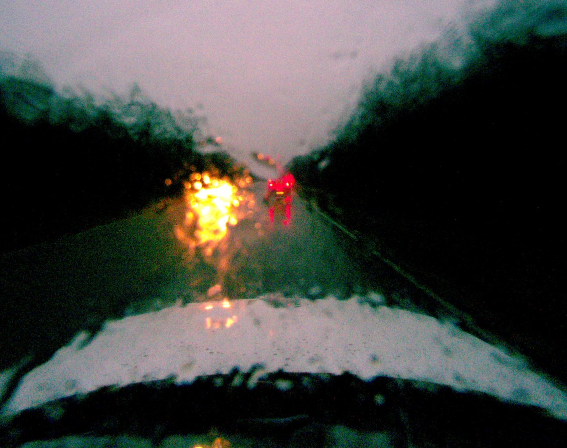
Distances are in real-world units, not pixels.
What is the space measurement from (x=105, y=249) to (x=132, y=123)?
776 inches

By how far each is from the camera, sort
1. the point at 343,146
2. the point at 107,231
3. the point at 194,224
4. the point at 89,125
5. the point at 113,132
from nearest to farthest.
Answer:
1. the point at 107,231
2. the point at 194,224
3. the point at 89,125
4. the point at 113,132
5. the point at 343,146

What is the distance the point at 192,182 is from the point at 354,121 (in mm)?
22824

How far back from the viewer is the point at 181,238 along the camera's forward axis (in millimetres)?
8338

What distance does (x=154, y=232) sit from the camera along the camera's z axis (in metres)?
9.33

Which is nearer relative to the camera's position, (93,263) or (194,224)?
(93,263)

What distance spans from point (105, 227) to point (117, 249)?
3918mm

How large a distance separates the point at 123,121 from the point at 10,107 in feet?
31.4

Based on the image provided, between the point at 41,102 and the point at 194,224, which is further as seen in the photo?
the point at 41,102

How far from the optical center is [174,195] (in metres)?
28.2

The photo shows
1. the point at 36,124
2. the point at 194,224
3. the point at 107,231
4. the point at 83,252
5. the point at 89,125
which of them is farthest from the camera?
the point at 89,125

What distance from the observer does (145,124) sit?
31100 mm

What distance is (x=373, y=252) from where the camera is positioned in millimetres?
6763

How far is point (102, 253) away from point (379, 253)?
5634 millimetres

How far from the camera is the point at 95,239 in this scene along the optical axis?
8.19 metres

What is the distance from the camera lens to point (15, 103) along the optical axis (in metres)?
12.2

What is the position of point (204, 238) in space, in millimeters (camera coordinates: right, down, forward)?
(-2013, 329, 8266)

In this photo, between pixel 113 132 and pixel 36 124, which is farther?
pixel 113 132

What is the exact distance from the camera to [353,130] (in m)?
28.6

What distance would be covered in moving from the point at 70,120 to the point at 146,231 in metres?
12.1

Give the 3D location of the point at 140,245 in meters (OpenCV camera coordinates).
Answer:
(-3.28, 0.46, 7.41)

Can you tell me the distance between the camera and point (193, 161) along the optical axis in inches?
1572

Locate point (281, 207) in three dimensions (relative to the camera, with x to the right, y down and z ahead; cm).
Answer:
(-12, -116, 2216)
